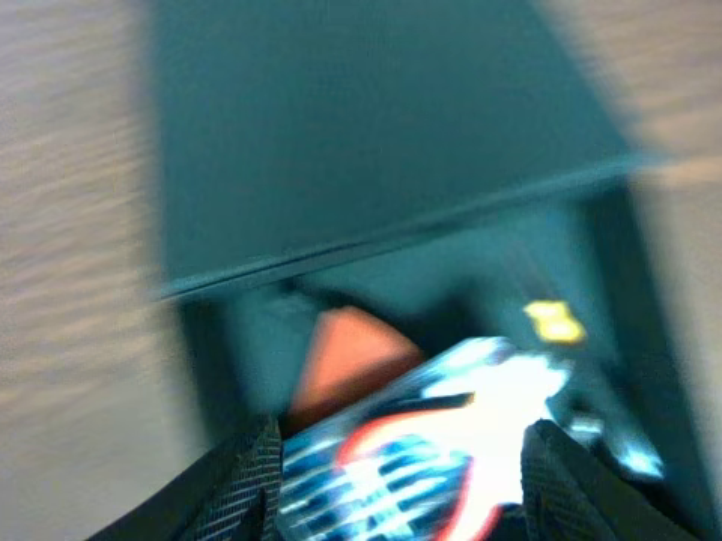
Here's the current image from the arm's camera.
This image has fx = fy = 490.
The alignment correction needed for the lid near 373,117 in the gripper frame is 13 millimetres left and 40 millimetres up.
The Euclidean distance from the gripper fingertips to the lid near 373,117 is 148 millimetres.
